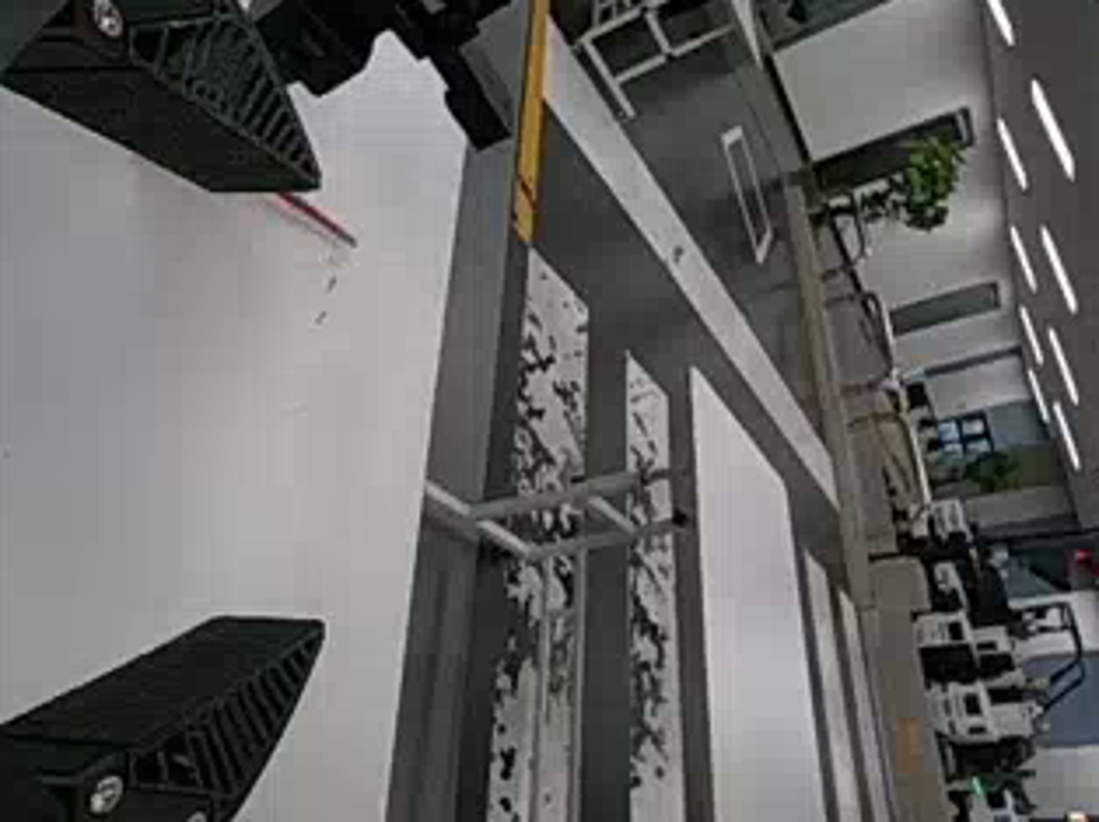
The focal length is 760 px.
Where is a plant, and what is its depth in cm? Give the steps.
Location: (904, 201)
Edges: (898, 220), (924, 140)
Apparent span = √((924 - 898)² + (220 - 140)²) = 84 px
True span ≈ 86.7 cm
Distance = focal length × true span / apparent span = 760 × 86.7 / 84 = 784.4 cm
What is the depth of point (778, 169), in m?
8.026
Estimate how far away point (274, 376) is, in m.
0.550
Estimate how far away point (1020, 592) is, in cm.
954.2
